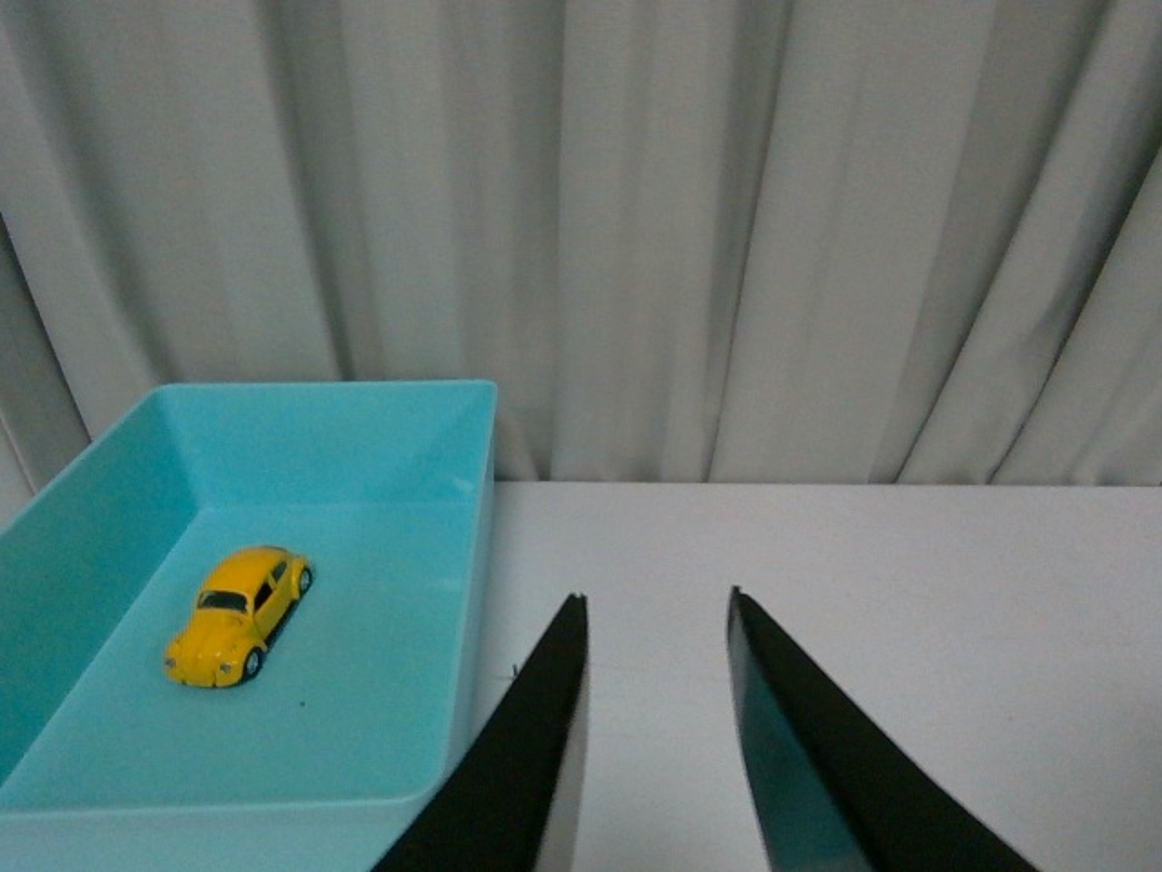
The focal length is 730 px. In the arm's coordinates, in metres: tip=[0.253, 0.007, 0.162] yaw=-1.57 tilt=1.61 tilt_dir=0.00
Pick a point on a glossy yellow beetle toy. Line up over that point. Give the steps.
Glossy yellow beetle toy: at (238, 616)
Where the gripper would land: below the picture
Error right in the picture ≈ -0.197 m
Error up in the picture ≈ 0.236 m
Picture right, in the arm's axes = (cos(yaw), sin(yaw)) = (cos(-1.57), sin(-1.57)) = (0.001, -1.000)
Picture up, in the arm's axes = (-sin(yaw), cos(yaw)) = (1.000, 0.001)
Move = error right × picture right + error up × picture up = -0.197 × (0.001, -1.000) + 0.236 × (1.000, 0.001) = (0.236, 0.197) m
New position = tip + move = (0.253, 0.007) + (0.236, 0.197) = (0.489, 0.204) m
Distance to move = √(0.236² + 0.197²) = 0.307 m
Lined up to begin with (within 0.02 m)? 0.307 ≥ 0.02, so no
